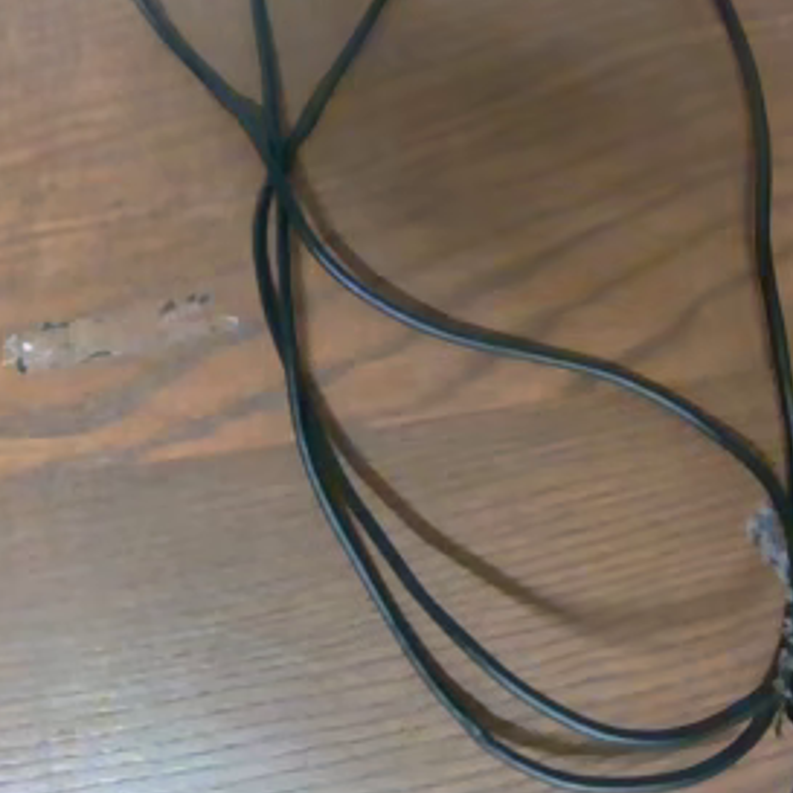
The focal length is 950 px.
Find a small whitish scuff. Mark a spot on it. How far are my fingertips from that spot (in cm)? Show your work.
Where the fingertips would meet: at (296, 675), depth ≈ 9.5 cm
Small whitish scuff: at (181, 320), depth ≈ 32.4 cm
Forward = object depth − fingertip depth = 32.4 − 9.5 = 22.9 cm
Right of the fingertips ≈ -4.0 cm
Down from the fingertips ≈ -3.8 cm
Straight-line distance = √(forward² + right² + down²) = √(22.9² + (-4.0)² + (-3.8)²) = 23.6 cm
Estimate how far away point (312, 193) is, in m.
0.331
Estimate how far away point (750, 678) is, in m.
0.288
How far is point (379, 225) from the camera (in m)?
0.327
